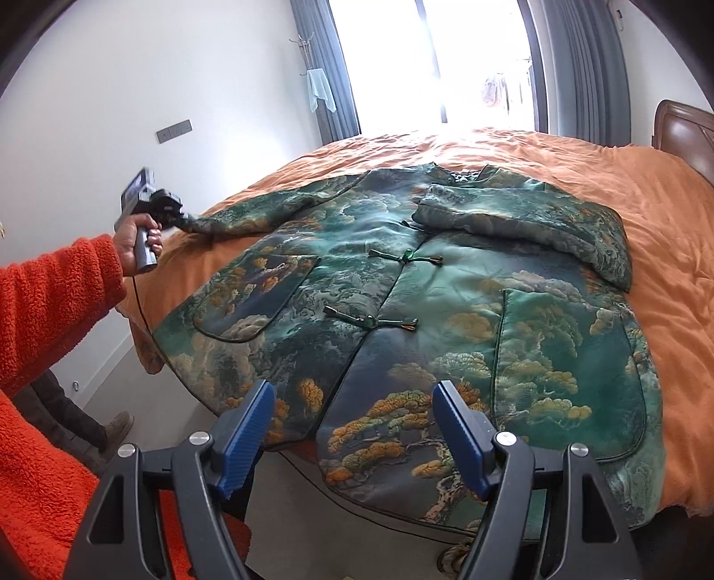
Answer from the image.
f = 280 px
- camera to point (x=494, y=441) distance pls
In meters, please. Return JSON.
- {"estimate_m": 0.071}
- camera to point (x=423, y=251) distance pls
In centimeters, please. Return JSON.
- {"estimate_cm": 29.8}
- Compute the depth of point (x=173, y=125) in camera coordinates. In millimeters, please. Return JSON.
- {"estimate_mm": 1104}
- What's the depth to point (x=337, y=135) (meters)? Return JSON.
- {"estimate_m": 2.300}
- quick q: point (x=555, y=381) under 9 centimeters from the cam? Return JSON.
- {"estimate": false}
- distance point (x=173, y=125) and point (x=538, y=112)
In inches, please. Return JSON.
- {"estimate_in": 114.3}
